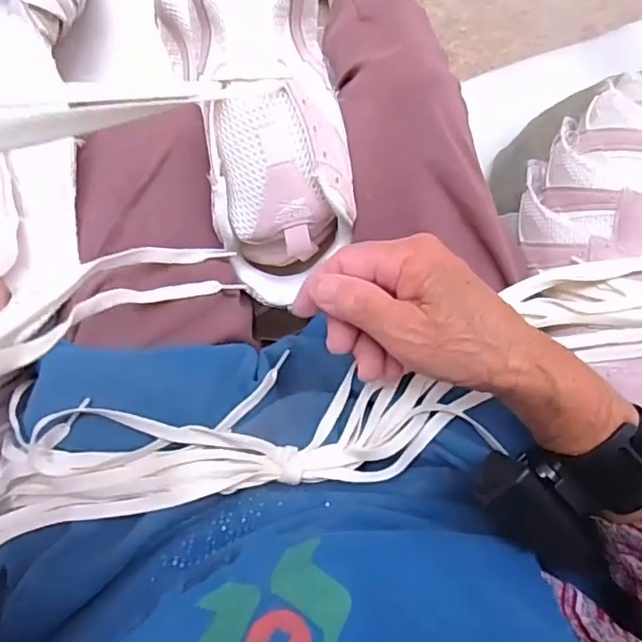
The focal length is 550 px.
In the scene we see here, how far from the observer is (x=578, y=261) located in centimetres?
34.2

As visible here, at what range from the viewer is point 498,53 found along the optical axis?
0.708m

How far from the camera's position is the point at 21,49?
12.01 inches

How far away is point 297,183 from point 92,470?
0.199 m

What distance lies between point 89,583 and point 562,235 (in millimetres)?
346

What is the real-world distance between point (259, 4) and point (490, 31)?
525 millimetres

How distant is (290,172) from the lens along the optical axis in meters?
0.332

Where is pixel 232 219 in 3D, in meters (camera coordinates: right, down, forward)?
(-0.054, -0.064, 0.348)

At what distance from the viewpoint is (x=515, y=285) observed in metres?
0.345

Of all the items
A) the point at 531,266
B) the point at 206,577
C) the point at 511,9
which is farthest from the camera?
the point at 511,9

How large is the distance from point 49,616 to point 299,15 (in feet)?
1.190

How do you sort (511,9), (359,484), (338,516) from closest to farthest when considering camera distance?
(338,516)
(359,484)
(511,9)

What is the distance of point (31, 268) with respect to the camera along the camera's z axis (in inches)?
13.89

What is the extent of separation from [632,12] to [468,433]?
700mm

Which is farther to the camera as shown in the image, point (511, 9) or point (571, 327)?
point (511, 9)

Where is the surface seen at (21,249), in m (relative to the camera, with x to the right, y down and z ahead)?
(-0.178, -0.044, 0.349)

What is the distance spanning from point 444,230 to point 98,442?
0.238 meters

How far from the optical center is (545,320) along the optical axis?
1.131 ft

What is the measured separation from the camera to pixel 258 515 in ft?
1.045

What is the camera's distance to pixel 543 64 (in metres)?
0.694

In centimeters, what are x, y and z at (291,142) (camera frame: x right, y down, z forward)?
(-1.7, -10.6, 32.7)

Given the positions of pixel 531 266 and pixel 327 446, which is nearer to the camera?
pixel 327 446
